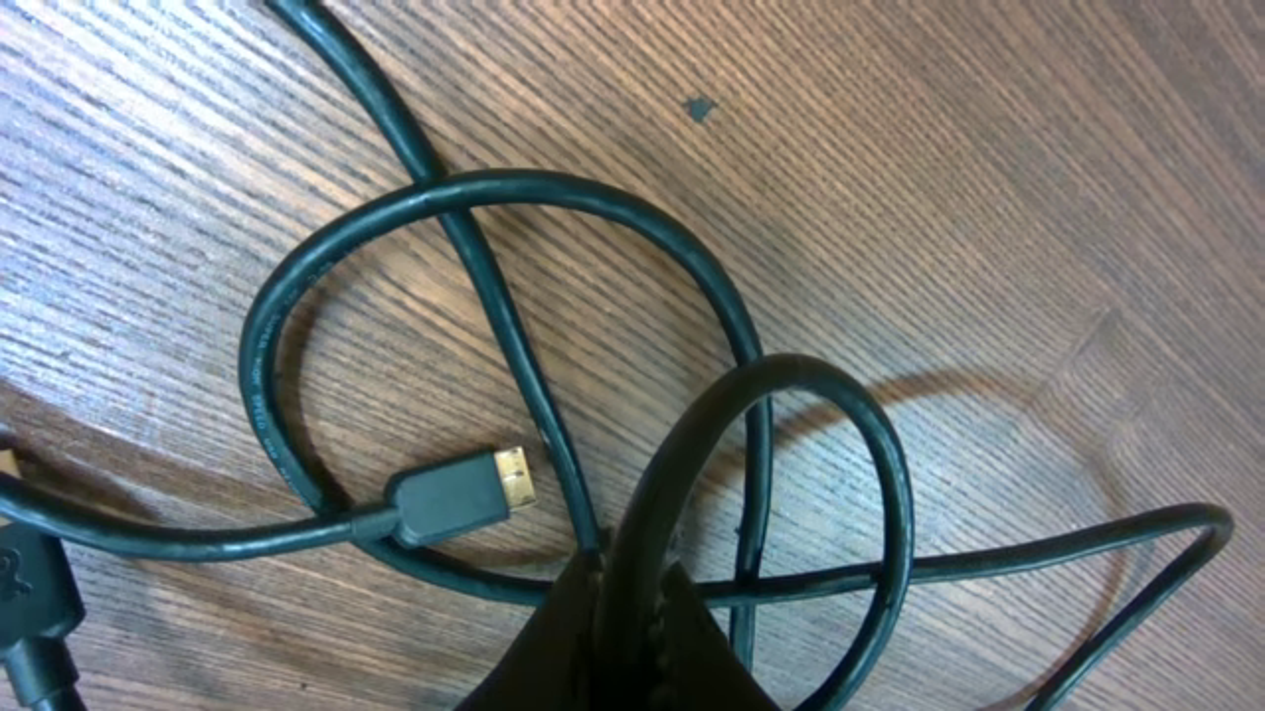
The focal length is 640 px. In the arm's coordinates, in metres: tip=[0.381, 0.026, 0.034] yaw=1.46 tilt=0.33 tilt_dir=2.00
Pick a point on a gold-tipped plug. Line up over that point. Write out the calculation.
Gold-tipped plug: pixel (465, 492)
Spot straight below the gripper: (573, 461)
Offset right in the image ≈ -0.023 m
Offset up in the image ≈ -0.002 m
Image right, in the arm's axes = (cos(yaw), sin(yaw)) = (cos(1.46), sin(1.46)) = (0.111, 0.994)
Image up, in the arm's axes = (-sin(yaw), cos(yaw)) = (-0.994, 0.111)
Move = offset right * image right + offset up * image up = -0.023 * (0.111, 0.994) + (-0.002) * (-0.994, 0.111) = (-0.001, -0.023) m
Target = tip + move = (0.381, 0.026) + (-0.001, -0.023) = (0.380, 0.003) m
Distance to move = sqrt((-0.001)^2 + (-0.023)^2) = 0.023 m
Lined up already (within 0.02 m)? 0.023 >= 0.02, so no
